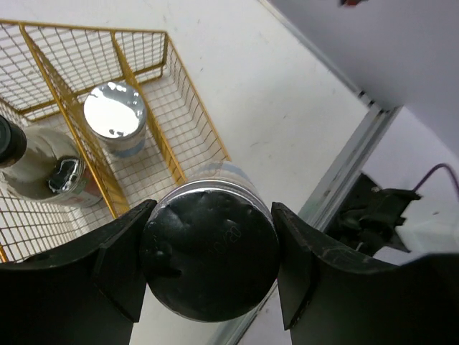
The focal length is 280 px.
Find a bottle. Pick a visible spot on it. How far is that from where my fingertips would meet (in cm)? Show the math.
Where the fingertips would meet: at (213, 207), depth ≈ 14.9 cm
Bottle: at (44, 169), depth ≈ 21.2 cm
Forward = object depth − fingertip depth = 21.2 − 14.9 = 6.3 cm
Right of the fingertips ≈ -13.1 cm
Down from the fingertips ≈ -2.1 cm
Straight-line distance = √(forward² + right² + down²) = √(6.3² + (-13.1)² + (-2.1)²) = 14.7 cm
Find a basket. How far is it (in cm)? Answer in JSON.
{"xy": [46, 79], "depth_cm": 24.7}
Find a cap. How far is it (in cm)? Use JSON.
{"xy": [13, 141], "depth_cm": 16.2}
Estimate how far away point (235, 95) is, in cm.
50.8
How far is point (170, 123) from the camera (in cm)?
47.2
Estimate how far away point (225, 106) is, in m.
0.500
